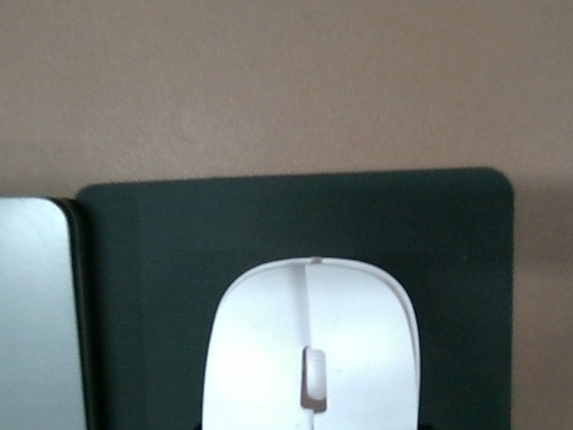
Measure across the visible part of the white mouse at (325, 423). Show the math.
Actual size ~ 5.8 cm
Opposite edges: (202, 423), (417, 423)
Size in pixels = 417 - 202 = 215 px
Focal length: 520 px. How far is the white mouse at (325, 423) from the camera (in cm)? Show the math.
Depth = focal length * actual size / size in pixels = 520 * 5.8 / 215 = 14.0 cm
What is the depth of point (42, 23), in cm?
18.3
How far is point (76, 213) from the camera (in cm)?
18.7
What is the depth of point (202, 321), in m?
0.197
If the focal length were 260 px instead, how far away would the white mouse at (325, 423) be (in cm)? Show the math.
Depth = focal length * actual size / size in pixels = 260 * 5.8 / 215 = 7.0 cm
